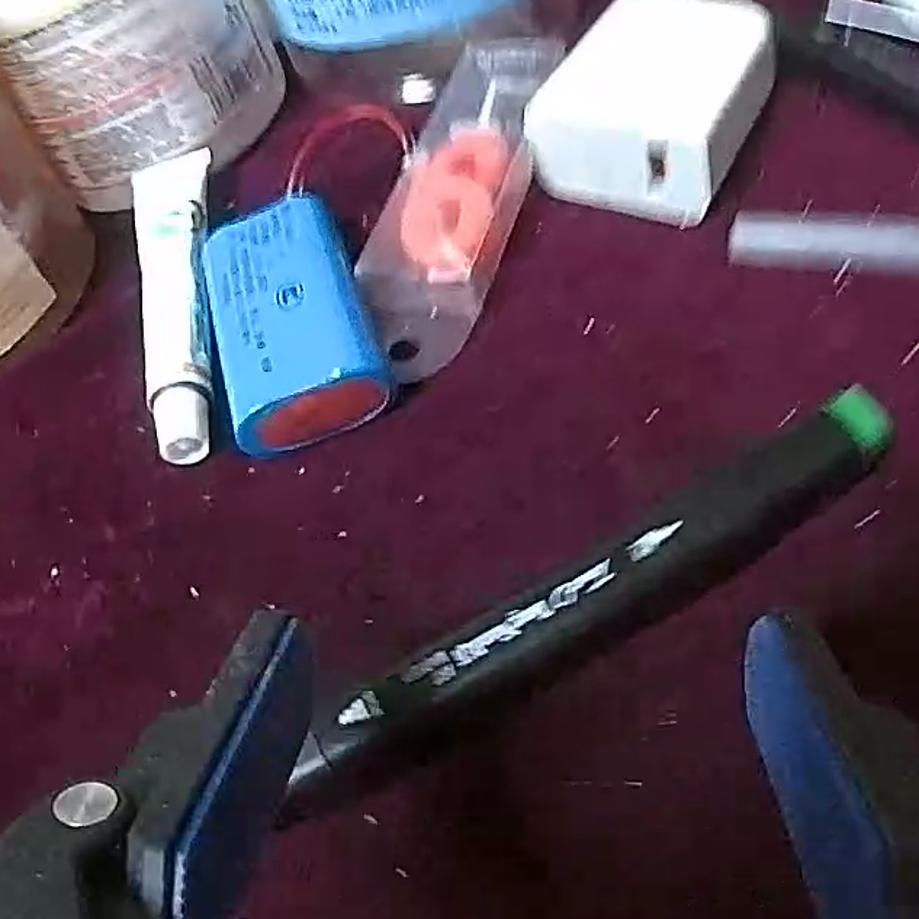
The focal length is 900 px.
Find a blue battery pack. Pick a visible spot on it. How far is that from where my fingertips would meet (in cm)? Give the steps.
Where the fingertips would meet: pixel (526, 632), depth ≈ 13.1 cm
Blue battery pack: pixel (283, 330), depth ≈ 19.0 cm
Ahead = object depth - fingertip depth = 19.0 - 13.1 = 5.9 cm
Right of the fingertips ≈ -5.3 cm
Down from the fingertips ≈ -5.0 cm
Straight-line distance = √(ahead² + right² + down²) = √(5.9² + (-5.3)² + (-5.0)²) = 9.4 cm
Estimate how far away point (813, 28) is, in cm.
22.8
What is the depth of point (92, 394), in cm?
21.4
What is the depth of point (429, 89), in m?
0.248
